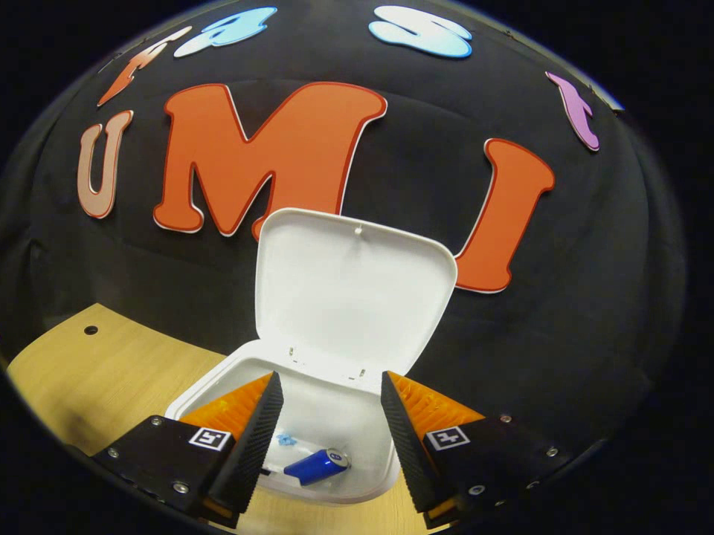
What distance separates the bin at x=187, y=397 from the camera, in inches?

5.4 inches.

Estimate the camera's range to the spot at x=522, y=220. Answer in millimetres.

316 millimetres.

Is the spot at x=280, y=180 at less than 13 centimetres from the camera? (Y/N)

N.

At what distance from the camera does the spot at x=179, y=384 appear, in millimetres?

341 millimetres.

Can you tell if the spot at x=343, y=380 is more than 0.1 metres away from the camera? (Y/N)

Y.

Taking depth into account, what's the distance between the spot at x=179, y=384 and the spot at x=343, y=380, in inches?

15.7 inches.

